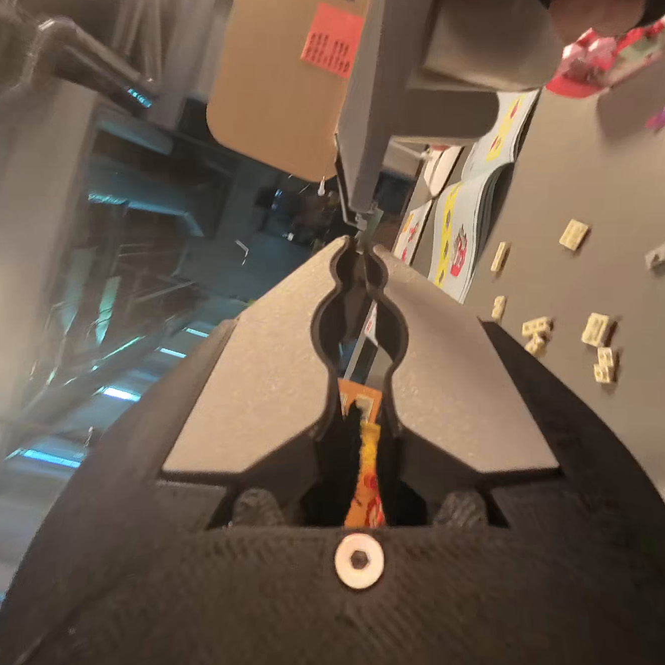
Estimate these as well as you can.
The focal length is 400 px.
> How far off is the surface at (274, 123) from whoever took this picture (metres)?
0.584 meters
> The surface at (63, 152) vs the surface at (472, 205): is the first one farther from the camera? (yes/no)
yes
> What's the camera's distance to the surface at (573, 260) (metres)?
0.232 meters
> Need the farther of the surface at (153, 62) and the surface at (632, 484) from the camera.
the surface at (153, 62)
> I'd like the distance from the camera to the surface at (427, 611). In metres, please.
0.049 meters
